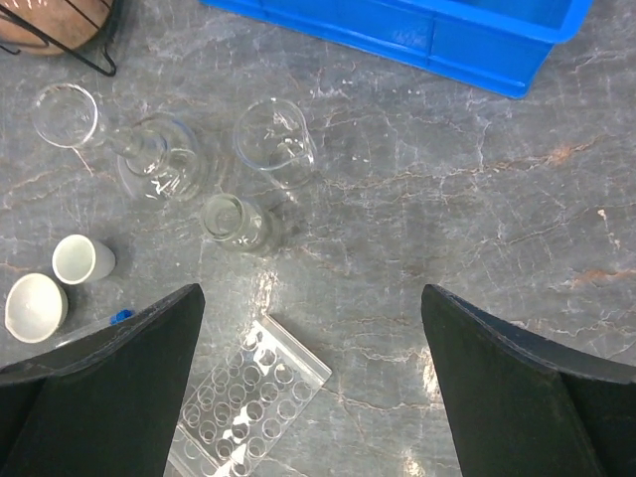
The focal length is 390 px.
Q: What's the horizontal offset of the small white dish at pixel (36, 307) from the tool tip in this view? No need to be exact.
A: 27 cm left
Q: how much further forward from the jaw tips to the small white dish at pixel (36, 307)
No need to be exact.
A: ~11 cm
